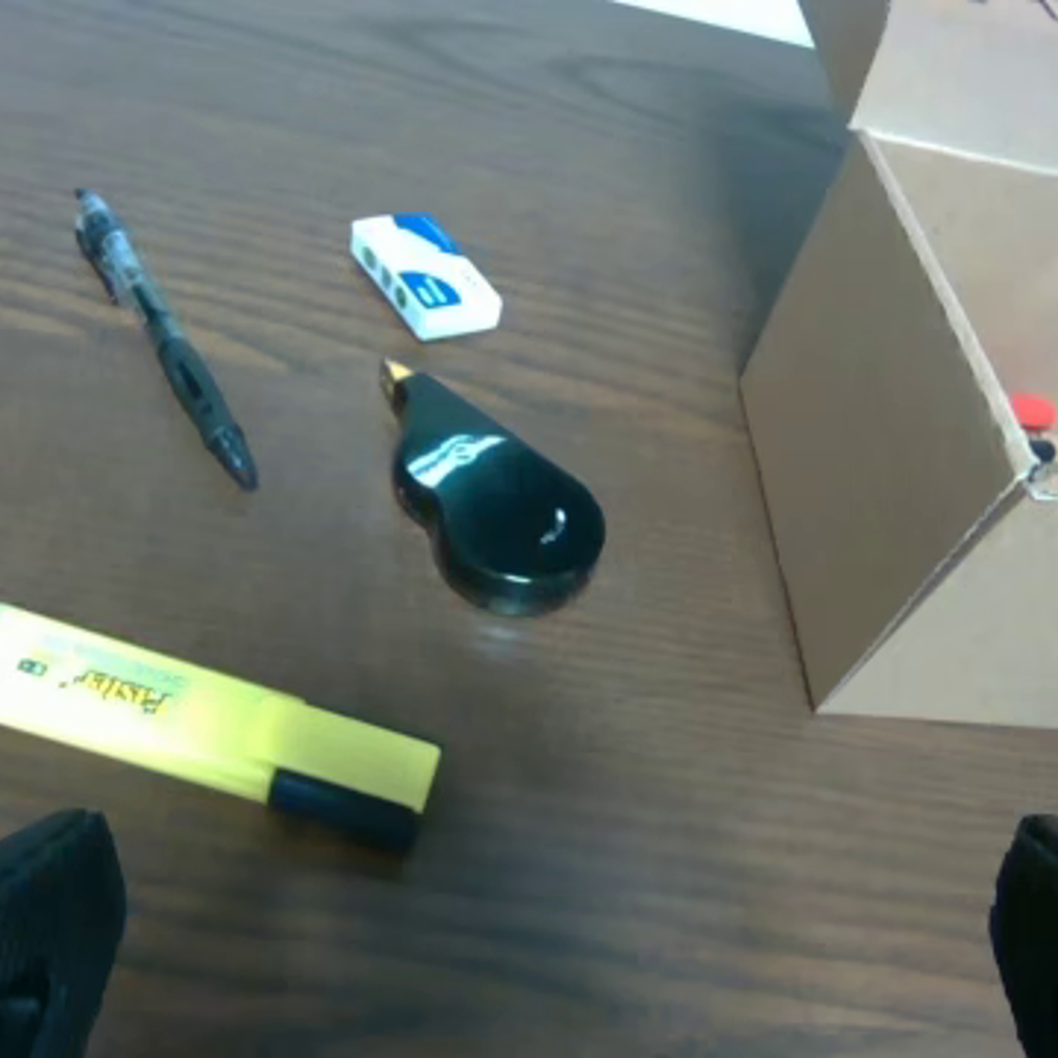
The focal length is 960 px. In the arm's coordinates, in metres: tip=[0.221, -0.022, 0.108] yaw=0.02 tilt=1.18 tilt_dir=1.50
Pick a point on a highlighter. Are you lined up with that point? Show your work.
Highlighter: pixel (10, 665)
Where the gripper would land if lowered vertically: below the image
Error right in the image ≈ -0.096 m
Error up in the image ≈ 0.075 m
Image right, in the arm's axes = (cos(yaw), sin(yaw)) = (cos(0.02), sin(0.02)) = (1.000, 0.020)
Image up, in the arm's axes = (-sin(yaw), cos(yaw)) = (-0.020, 1.000)
Move = error right × image right + error up × image up = -0.096 × (1.000, 0.020) + 0.075 × (-0.020, 1.000) = (-0.098, 0.073) m
New position = tip + move = (0.221, -0.022) + (-0.098, 0.073) = (0.123, 0.051) m
Distance to move = √((-0.098)² + 0.073²) = 0.122 m
Lined up (within 0.02 m)? 0.122 ≥ 0.02, so no
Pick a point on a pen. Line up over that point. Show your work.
Pen: pixel (104, 239)
Where the gripper would land if lowered vertically: below the image
Error right in the image ≈ -0.124 m
Error up in the image ≈ 0.235 m
Image right, in the arm's axes = (cos(yaw), sin(yaw)) = (cos(0.02), sin(0.02)) = (1.000, 0.020)
Image up, in the arm's axes = (-sin(yaw), cos(yaw)) = (-0.020, 1.000)
Move = error right × image right + error up × image up = -0.124 × (1.000, 0.020) + 0.235 × (-0.020, 1.000) = (-0.129, 0.233) m
New position = tip + move = (0.221, -0.022) + (-0.129, 0.233) = (0.092, 0.211) m
Distance to move = √((-0.129)² + 0.233²) = 0.266 m
Lined up already (within 0.02 m)? 0.266 ≥ 0.02, so no
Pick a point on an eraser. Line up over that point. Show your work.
Eraser: pixel (436, 289)
Where the gripper would land if lowered vertically: below the image
Error right in the image ≈ -0.016 m
Error up in the image ≈ 0.229 m
Image right, in the arm's axes = (cos(yaw), sin(yaw)) = (cos(0.02), sin(0.02)) = (1.000, 0.020)
Image up, in the arm's axes = (-sin(yaw), cos(yaw)) = (-0.020, 1.000)
Move = error right × image right + error up × image up = -0.016 × (1.000, 0.020) + 0.229 × (-0.020, 1.000) = (-0.021, 0.229) m
New position = tip + move = (0.221, -0.022) + (-0.021, 0.229) = (0.200, 0.207) m
Distance to move = √((-0.021)² + 0.229²) = 0.230 m
Lined up already (within 0.02 m)? 0.230 ≥ 0.02, so no
